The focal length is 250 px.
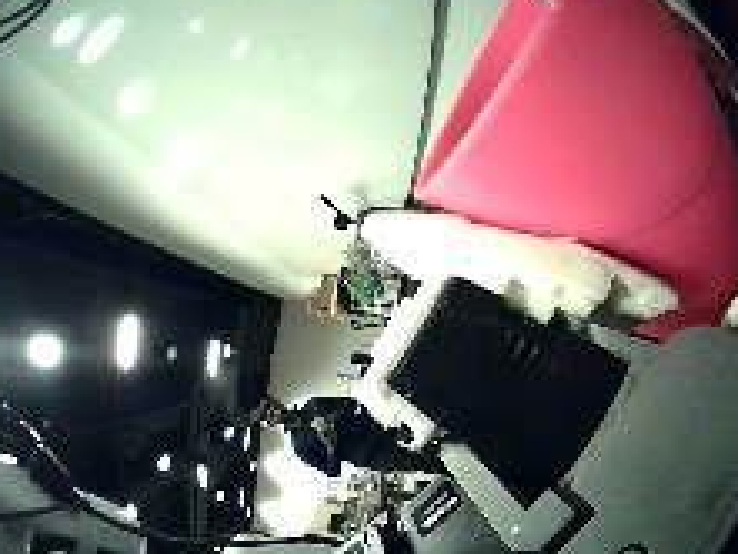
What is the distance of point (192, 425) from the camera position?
3150 mm

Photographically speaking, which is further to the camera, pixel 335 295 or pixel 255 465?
pixel 255 465

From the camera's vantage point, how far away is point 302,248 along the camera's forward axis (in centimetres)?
223.6

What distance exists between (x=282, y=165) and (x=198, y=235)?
1590 millimetres

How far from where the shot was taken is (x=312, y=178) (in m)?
1.17

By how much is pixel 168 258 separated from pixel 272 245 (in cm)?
223.8

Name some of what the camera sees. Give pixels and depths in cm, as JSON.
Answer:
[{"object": "pale wall", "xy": [222, 85], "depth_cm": 62.6}]

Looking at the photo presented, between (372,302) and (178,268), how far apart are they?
10.932 ft

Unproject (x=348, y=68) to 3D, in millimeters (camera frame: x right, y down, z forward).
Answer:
(-37, -580, 593)

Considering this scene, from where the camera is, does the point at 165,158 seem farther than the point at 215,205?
No

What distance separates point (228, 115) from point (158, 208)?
135.3 centimetres

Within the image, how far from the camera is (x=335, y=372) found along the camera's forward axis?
632.6 centimetres

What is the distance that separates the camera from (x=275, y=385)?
244.87 inches

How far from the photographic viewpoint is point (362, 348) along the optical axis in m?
6.49

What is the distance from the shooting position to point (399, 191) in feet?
3.99

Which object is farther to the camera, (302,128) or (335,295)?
(335,295)

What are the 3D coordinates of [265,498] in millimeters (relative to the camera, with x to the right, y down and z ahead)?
(-2554, 5857, 4899)

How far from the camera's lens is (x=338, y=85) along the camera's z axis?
0.65 m
